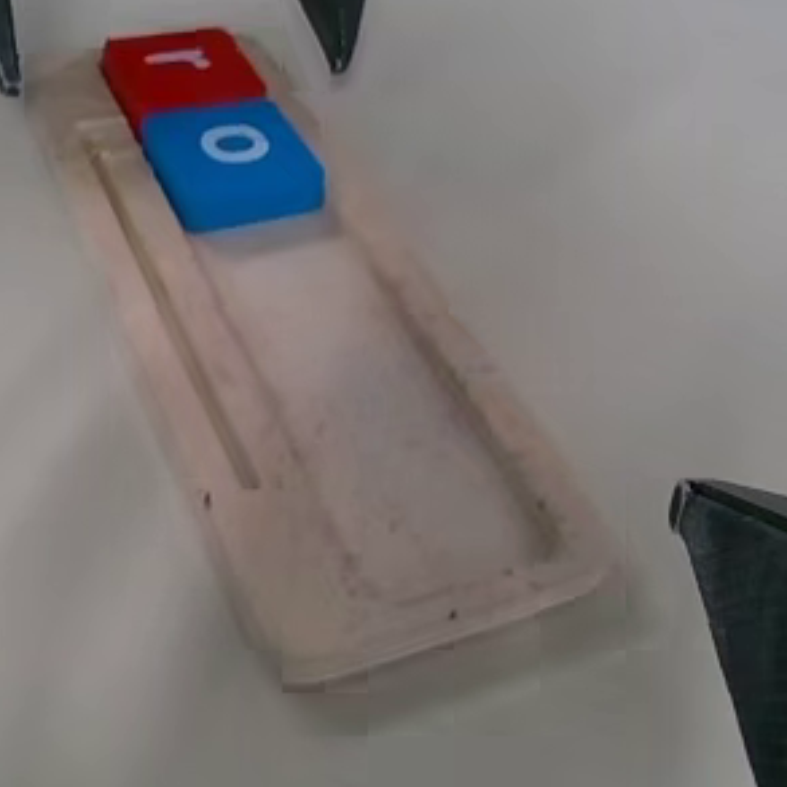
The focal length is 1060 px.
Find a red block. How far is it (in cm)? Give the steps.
Location: (178, 71)
Edge pixels: (113, 88), (240, 53)
Size in pixels = √((240 − 113)² + (88 − 53)²) = 132 px
Physical size ≈ 3.5 cm
Distance from the camera = focal length × physical size ÷ size in pixels = 1060 × 3.5 ÷ 132 = 28.1 cm
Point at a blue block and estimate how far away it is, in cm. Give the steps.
Location: (232, 165)
Edge pixels: (159, 176), (310, 151)
Size in pixels = √((310 − 159)² + (176 − 151)²) = 153 px
Physical size ≈ 3.6 cm
Distance from the camera = focal length × physical size ÷ size in pixels = 1060 × 3.6 ÷ 153 = 24.9 cm
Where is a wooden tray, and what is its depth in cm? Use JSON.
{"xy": [393, 514], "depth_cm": 18.6}
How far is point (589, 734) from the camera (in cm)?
15.7
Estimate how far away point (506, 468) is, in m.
0.193
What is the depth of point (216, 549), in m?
0.180
